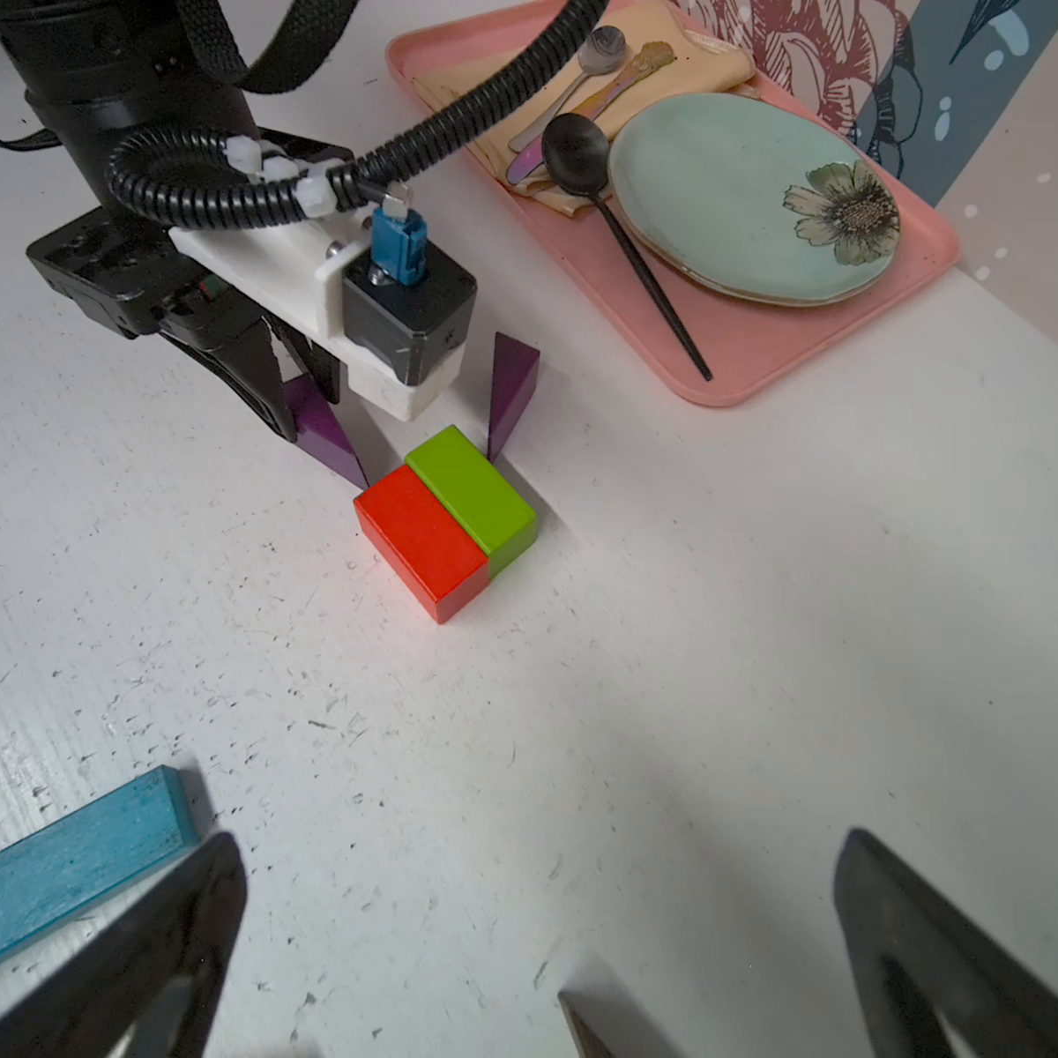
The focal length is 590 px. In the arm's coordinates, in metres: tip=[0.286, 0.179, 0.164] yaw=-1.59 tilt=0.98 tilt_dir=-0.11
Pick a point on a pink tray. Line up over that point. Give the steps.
Pink tray: at (755, 339)
Where the gripper would land: (488, 873)
Error right in the image ≈ 0.148 m
Error up in the image ≈ 0.269 m
Image right, in the arm's axes = (cos(yaw), sin(yaw)) = (cos(-1.59), sin(-1.59)) = (-0.019, -1.000)
Image up, in the arm's axes = (-sin(yaw), cos(yaw)) = (1.000, -0.019)
Move = error right * image right + error up * image up = 0.148 * (-0.019, -1.000) + 0.269 * (1.000, -0.019) = (0.266, -0.153) m
Target = tip + move = (0.286, 0.179) + (0.266, -0.153) = (0.552, 0.026) m
Length of the move = sqrt(0.266^2 + (-0.153)^2) = 0.307 m
Already lined up (within 0.02 m)? 0.307 >= 0.02, so no
